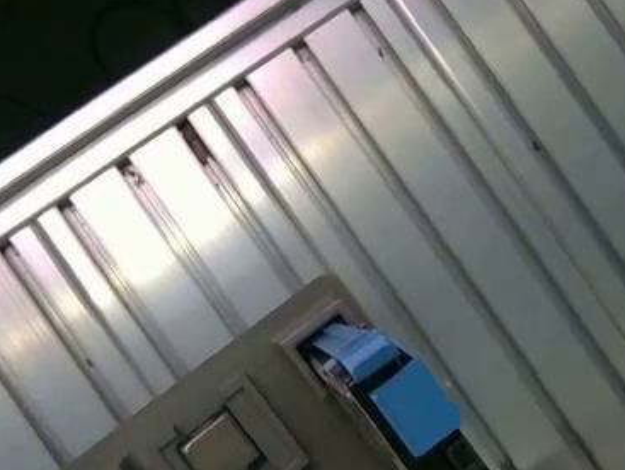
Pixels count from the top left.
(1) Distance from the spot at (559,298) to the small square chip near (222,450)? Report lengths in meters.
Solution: 0.209 m.
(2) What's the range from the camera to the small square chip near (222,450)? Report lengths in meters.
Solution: 0.349 m.
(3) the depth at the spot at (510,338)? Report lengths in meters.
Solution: 0.391 m.
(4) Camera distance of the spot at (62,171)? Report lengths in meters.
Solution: 0.370 m.
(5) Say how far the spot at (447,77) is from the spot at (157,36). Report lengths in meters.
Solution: 0.934 m.
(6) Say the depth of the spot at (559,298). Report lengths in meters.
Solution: 0.396 m.
